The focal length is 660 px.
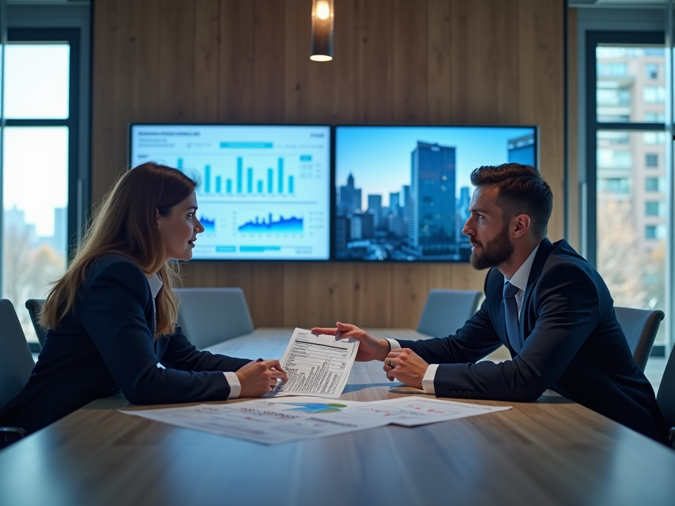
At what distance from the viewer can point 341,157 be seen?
420cm

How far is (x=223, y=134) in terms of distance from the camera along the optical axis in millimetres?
4215

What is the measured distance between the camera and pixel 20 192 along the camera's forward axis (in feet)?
15.1

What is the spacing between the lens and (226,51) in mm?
4344

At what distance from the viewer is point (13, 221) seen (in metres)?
4.59

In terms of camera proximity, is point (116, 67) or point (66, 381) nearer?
point (66, 381)

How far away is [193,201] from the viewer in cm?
181

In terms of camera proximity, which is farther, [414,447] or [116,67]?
[116,67]

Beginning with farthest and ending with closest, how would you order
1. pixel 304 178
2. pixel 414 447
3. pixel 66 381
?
pixel 304 178 > pixel 66 381 > pixel 414 447

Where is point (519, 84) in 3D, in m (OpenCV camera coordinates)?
(1.22, -1.13, 4.40)

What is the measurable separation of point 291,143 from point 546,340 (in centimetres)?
299

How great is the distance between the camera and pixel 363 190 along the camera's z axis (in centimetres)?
421

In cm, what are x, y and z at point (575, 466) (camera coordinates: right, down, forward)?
(32, 29, 89)

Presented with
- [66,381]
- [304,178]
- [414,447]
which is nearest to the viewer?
[414,447]

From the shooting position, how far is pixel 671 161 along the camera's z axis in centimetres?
445

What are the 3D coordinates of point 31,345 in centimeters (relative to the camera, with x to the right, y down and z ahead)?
(-212, 64, 455)

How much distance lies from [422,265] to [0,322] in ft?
9.87

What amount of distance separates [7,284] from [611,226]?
4257 mm

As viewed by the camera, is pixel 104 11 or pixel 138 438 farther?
pixel 104 11

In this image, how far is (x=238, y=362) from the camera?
1.76m

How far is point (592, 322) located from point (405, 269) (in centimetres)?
284

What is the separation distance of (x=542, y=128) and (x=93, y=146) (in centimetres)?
298

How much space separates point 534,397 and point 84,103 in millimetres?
4033
